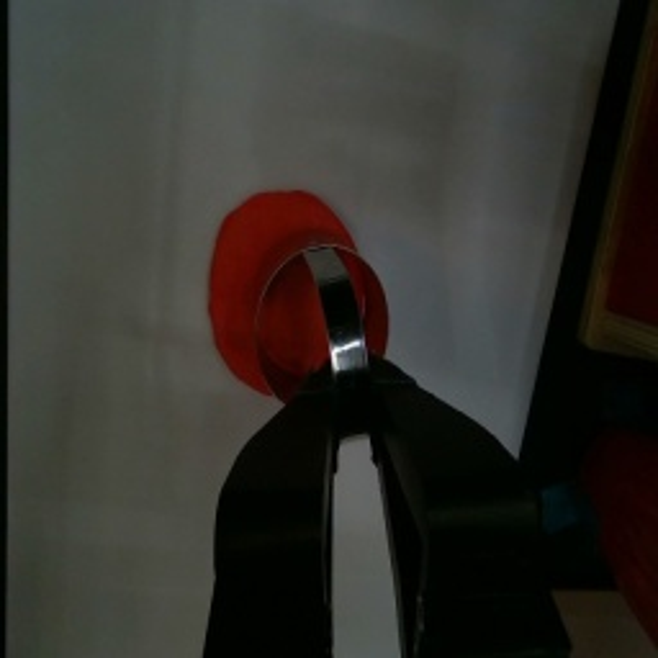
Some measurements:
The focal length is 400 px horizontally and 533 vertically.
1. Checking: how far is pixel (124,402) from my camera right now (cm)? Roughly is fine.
Maybe 21 cm.
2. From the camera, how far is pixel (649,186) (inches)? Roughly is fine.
About 8 in.
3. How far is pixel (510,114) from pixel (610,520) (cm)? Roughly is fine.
Estimated: 18 cm.
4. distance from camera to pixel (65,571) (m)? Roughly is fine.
0.22 m, roughly.
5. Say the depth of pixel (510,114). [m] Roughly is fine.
Looks like 0.21 m.
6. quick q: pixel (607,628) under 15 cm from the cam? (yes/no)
No.
